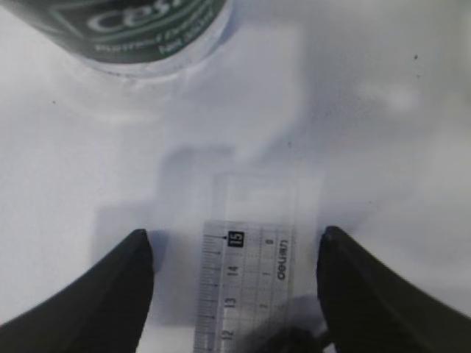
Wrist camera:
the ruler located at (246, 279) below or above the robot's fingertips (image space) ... below
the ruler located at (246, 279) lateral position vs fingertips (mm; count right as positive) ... 5
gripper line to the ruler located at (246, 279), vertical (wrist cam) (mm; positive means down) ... 16
